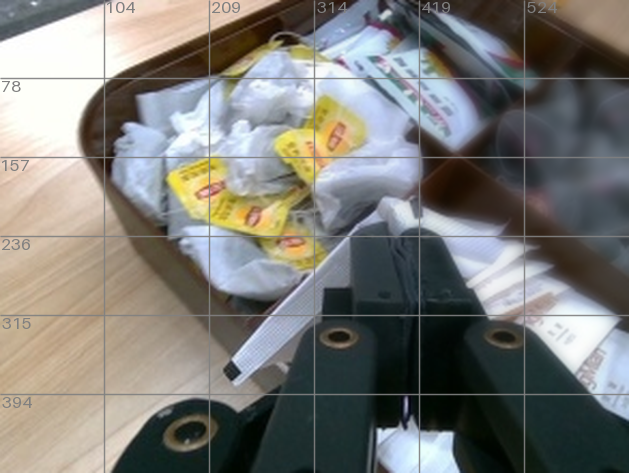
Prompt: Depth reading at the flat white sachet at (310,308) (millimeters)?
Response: approximately 132 millimetres

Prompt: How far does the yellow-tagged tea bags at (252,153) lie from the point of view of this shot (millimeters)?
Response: approximately 197 millimetres

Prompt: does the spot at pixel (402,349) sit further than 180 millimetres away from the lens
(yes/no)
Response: no

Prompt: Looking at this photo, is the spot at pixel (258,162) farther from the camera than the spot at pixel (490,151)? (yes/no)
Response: no

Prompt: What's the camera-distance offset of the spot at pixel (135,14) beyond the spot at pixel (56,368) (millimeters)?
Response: approximately 136 millimetres

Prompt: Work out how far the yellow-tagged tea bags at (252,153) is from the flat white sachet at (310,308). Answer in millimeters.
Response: approximately 89 millimetres

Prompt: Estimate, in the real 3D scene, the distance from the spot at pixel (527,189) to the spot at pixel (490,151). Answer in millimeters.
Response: approximately 30 millimetres

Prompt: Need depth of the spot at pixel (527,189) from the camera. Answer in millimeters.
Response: approximately 217 millimetres

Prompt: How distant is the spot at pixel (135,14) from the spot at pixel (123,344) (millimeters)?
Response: approximately 247 millimetres

